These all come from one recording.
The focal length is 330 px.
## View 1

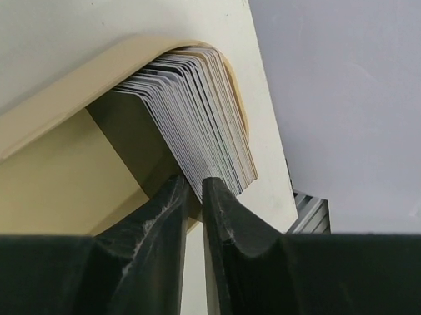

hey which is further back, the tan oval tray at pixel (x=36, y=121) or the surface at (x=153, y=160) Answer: surface at (x=153, y=160)
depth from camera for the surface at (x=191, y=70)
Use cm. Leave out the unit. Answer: 14.4
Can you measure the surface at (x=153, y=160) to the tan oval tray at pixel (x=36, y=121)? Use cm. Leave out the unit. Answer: 6.1
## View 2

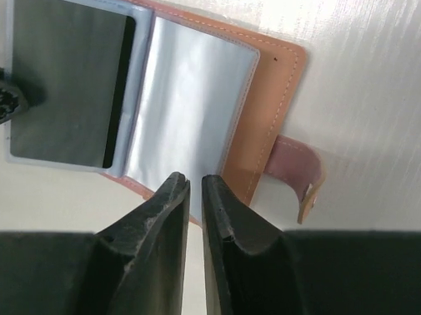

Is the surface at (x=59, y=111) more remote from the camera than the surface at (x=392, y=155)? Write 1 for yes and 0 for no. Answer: 1
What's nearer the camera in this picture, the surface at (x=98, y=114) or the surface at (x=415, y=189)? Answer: surface at (x=415, y=189)
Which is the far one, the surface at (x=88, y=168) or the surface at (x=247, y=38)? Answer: surface at (x=88, y=168)
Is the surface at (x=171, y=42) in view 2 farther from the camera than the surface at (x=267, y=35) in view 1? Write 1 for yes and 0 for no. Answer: 0
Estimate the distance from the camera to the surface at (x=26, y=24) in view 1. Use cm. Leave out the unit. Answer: 14.6
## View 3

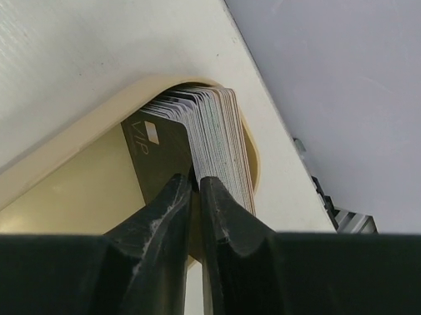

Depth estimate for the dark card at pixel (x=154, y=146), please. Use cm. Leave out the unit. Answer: 16.7
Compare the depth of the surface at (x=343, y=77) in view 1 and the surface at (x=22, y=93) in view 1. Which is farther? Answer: surface at (x=343, y=77) in view 1
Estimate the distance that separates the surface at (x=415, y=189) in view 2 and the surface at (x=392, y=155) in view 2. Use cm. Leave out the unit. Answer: 1.8
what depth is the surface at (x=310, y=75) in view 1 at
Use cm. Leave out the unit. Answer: 30.1
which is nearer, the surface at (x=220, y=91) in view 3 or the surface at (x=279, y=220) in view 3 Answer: surface at (x=220, y=91) in view 3
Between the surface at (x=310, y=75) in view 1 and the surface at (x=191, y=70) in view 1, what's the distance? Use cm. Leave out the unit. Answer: 19.0
